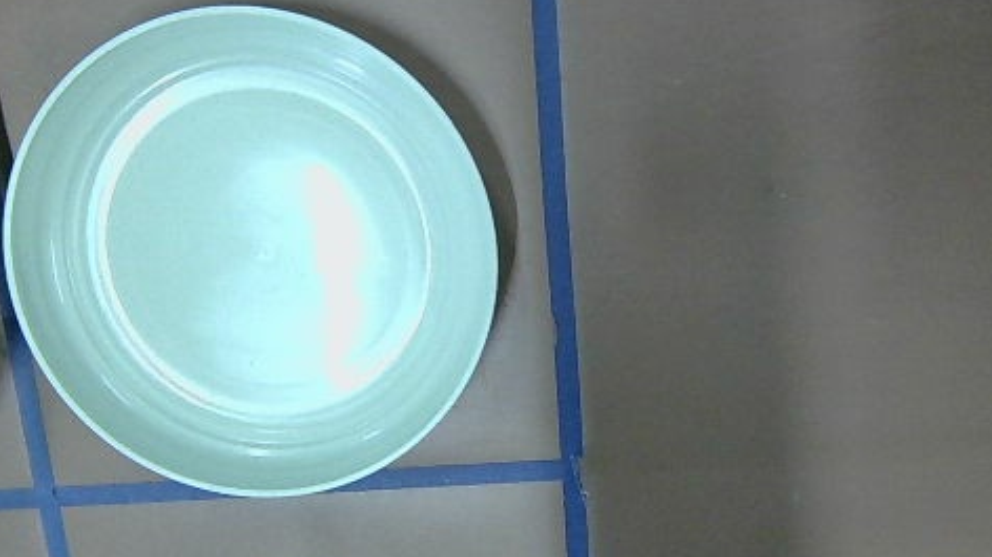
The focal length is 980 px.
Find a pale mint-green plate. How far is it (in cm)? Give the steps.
Location: (251, 232)
Edge pixels: (5, 251), (494, 251)
Span in the image = 494 - 5 = 489 px
Physical span: about 19.7 cm
Depth = focal length * physical span / span in the image = 980 * 19.7 / 489 = 39.5 cm
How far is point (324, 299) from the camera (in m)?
0.417
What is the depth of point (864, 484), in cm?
43.4
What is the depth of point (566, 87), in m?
0.399
